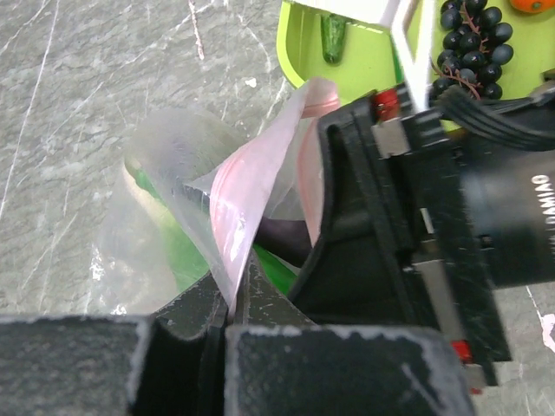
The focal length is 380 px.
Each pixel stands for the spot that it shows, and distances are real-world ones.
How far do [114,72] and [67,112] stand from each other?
0.233 ft

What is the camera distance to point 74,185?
0.392 m

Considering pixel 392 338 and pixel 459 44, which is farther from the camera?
pixel 459 44

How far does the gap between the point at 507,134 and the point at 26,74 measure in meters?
0.508

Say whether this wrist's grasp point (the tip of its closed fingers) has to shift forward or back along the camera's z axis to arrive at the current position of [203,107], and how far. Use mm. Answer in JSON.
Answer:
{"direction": "forward", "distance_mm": 253}

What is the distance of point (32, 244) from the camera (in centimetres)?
38.0

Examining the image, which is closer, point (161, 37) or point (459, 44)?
point (459, 44)

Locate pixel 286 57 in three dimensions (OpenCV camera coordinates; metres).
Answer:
(0.007, -0.127, 0.317)

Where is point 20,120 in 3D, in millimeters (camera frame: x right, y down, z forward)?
(-299, -103, 417)

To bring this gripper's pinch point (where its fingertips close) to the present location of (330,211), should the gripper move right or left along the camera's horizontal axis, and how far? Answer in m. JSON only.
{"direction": "right", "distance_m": 0.031}

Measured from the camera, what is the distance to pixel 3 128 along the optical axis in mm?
417

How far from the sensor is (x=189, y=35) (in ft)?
1.394

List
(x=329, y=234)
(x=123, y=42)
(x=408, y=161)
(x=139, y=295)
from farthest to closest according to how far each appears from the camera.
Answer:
(x=123, y=42) > (x=139, y=295) > (x=329, y=234) > (x=408, y=161)

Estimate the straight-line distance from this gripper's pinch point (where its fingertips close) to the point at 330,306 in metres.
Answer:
0.039

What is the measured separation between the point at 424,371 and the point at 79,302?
39.9cm

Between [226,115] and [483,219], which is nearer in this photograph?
[483,219]

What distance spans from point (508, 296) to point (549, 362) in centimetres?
5.9

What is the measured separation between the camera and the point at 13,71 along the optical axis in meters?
0.434

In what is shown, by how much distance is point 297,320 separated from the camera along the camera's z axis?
0.079 m

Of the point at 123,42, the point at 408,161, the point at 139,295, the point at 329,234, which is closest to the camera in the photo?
the point at 408,161

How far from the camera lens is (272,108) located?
395 mm

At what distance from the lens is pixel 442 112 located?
0.360 ft

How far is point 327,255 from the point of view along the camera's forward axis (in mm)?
131

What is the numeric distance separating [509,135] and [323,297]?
7.8 centimetres

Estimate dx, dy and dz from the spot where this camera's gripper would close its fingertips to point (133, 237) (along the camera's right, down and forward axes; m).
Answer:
(-0.130, 0.012, 0.221)

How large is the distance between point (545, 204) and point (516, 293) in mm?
278

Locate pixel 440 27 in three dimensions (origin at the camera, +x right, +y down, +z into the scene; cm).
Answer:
(16.8, -18.7, 39.5)
